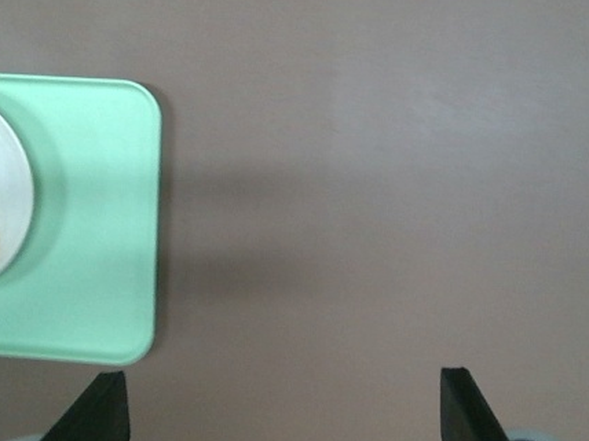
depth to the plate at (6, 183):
510 mm
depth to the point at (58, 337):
527 mm
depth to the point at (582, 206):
466 mm
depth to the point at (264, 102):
481 mm
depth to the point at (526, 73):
455 mm
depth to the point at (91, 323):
522 mm
